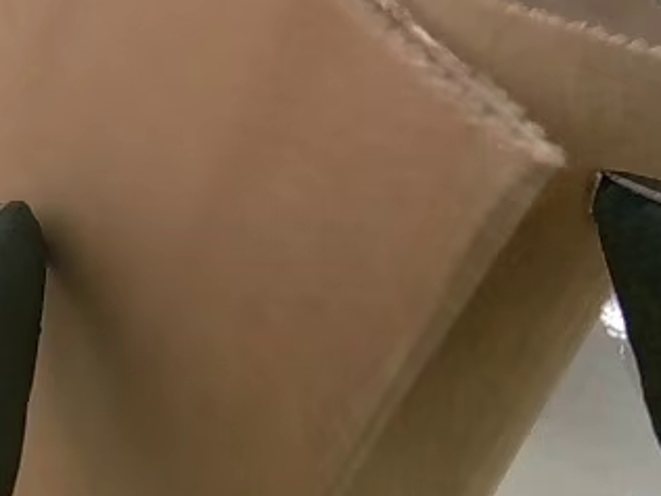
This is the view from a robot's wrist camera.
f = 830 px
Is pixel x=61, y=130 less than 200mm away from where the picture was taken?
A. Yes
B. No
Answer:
A
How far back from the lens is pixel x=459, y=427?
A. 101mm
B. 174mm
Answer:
A
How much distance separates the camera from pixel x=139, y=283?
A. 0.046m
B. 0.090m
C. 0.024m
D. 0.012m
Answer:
B
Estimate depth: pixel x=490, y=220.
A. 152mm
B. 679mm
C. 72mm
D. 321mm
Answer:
C
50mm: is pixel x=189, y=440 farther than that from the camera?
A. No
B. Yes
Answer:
B
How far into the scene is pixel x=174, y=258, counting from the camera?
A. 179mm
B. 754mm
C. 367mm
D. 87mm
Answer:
D
